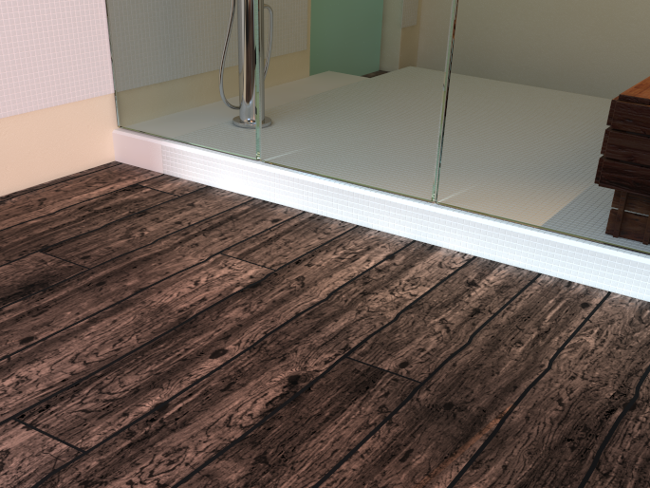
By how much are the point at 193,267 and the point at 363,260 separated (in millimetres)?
502

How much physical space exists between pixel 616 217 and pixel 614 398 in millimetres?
631

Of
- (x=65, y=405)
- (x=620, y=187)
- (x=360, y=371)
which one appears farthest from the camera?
(x=620, y=187)

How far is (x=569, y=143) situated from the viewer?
7.57 ft

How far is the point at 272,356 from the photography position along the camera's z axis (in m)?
2.00

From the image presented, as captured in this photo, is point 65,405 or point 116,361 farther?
point 116,361

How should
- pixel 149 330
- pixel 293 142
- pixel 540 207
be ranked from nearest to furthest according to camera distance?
pixel 149 330, pixel 540 207, pixel 293 142

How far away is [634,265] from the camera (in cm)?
230

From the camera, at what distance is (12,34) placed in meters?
2.82

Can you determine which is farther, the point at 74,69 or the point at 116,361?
the point at 74,69

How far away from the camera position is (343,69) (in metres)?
2.64

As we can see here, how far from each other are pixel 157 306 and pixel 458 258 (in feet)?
3.01

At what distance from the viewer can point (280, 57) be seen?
2.75m

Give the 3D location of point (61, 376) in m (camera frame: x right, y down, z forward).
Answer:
(-0.59, 0.30, 1.91)

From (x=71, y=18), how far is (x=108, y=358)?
1.50 m

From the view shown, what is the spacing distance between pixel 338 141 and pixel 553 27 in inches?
31.6

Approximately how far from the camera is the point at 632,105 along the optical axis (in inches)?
85.7

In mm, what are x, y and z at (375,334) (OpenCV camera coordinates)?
(127, 229, 2111)

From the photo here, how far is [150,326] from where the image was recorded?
213cm

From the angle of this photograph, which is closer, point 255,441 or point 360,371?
point 255,441

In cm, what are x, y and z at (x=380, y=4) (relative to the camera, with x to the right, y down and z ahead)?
(17, -70, 249)

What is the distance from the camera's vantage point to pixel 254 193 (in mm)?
2991

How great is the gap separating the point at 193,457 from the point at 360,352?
1.75 feet
